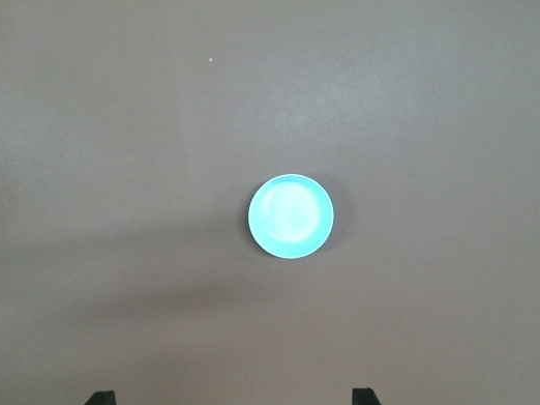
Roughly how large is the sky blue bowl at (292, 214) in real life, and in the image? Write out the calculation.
Actual span: about 12.3 cm
Edge pixels: (248, 216), (333, 216)
Span in pixels = 333 - 248 = 85 px
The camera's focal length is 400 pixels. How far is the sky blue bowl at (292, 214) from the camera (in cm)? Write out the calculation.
Depth = focal length * actual span / span in pixels = 400 * 12.3 / 85 = 57.9 cm
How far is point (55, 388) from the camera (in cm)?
67.6
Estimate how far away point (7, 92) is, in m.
0.568
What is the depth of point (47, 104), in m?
0.571
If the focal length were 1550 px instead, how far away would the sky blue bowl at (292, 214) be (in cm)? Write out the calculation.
Depth = focal length * actual span / span in pixels = 1550 * 12.3 / 85 = 224.3 cm
